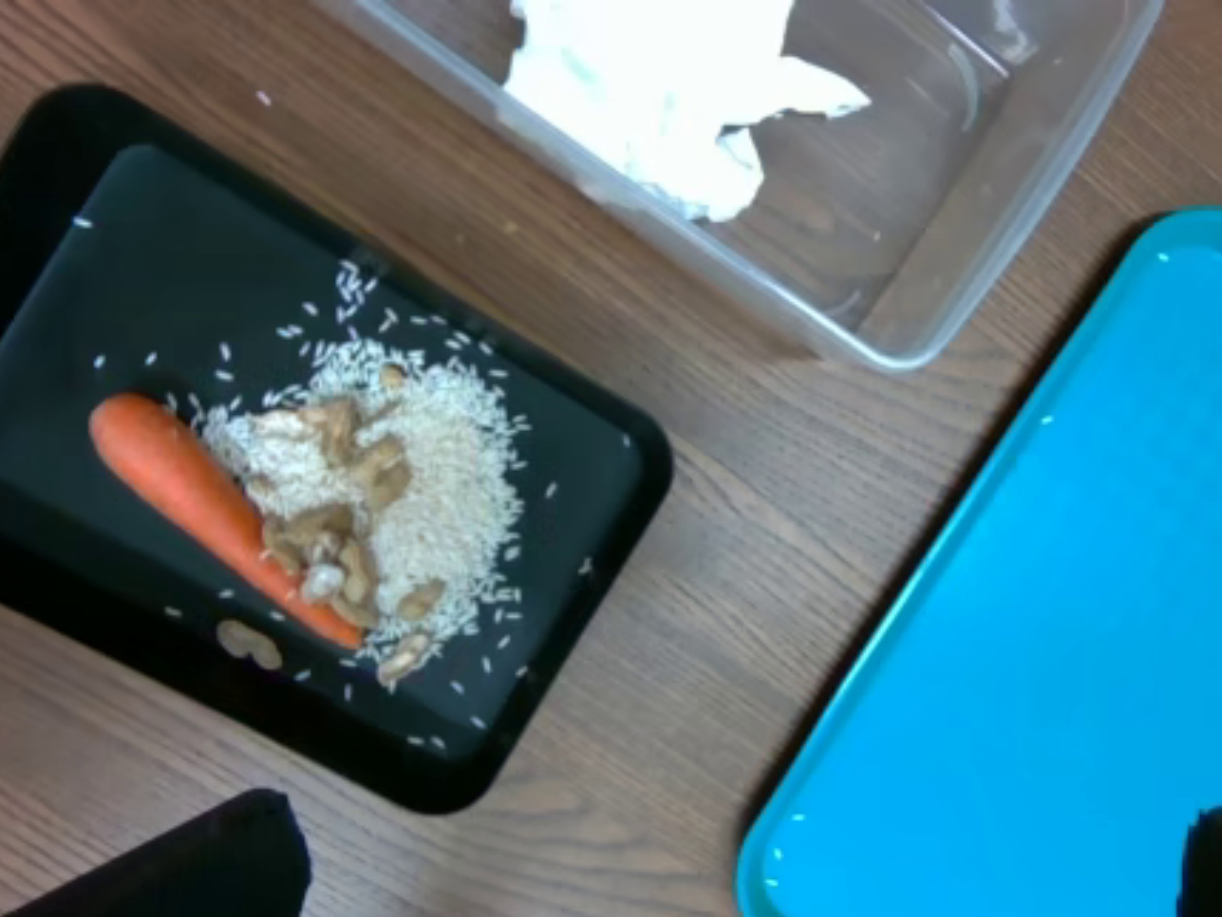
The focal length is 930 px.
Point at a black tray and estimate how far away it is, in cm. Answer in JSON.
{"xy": [189, 260], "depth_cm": 37.4}
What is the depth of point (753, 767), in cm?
43.3
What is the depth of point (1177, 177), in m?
0.45
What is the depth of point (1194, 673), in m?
0.47
